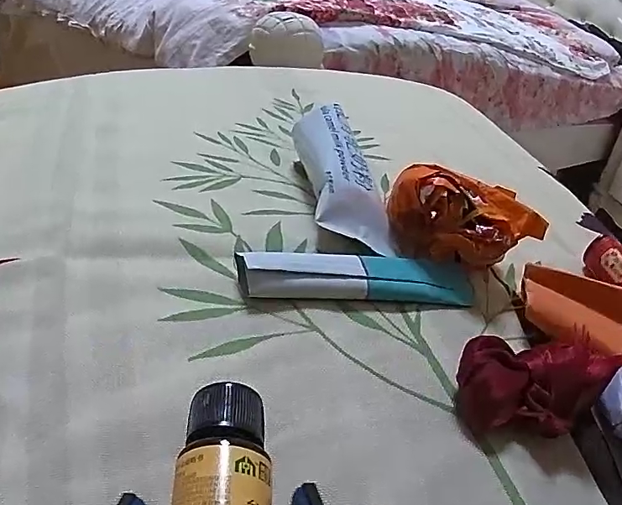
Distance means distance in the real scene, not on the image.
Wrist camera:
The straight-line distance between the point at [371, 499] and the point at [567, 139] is 1.586 meters.
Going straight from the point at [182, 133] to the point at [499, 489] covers 0.241 meters.
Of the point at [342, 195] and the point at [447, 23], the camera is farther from the point at [447, 23].
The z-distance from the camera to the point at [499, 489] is 0.137 meters.
